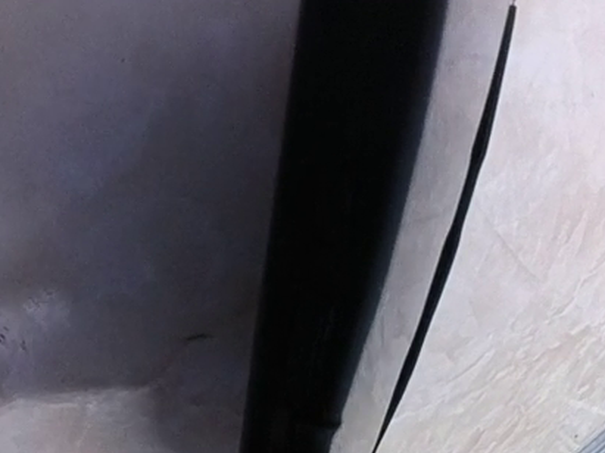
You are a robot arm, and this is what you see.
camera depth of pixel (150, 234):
8.8 cm.
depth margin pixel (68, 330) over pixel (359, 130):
2.4 cm.
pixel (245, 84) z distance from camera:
8.3 cm.
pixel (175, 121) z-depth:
8.0 cm.
